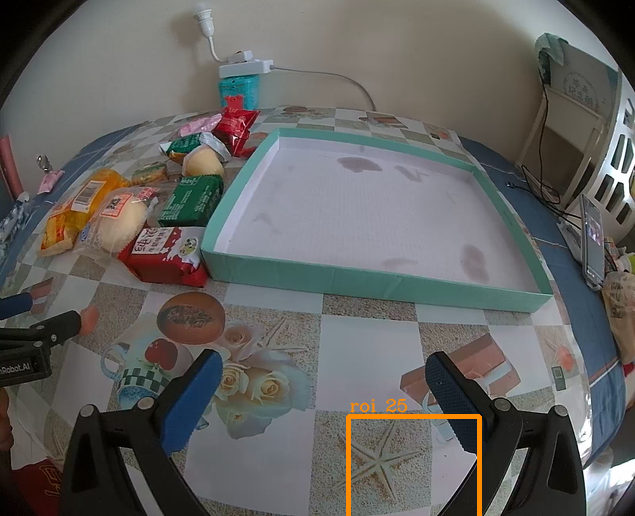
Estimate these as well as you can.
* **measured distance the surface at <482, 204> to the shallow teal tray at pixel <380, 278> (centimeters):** 24.0
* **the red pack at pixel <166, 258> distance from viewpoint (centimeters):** 14.2
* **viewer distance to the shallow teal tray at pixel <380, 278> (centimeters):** 15.2
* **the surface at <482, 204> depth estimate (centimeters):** 26.9
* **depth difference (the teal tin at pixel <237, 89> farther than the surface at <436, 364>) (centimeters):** 28.3
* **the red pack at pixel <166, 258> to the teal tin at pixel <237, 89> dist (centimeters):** 45.1
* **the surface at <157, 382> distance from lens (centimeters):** 11.5
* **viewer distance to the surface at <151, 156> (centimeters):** 29.7
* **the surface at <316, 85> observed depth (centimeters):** 42.7
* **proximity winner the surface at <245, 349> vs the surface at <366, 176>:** surface at <245, 349>
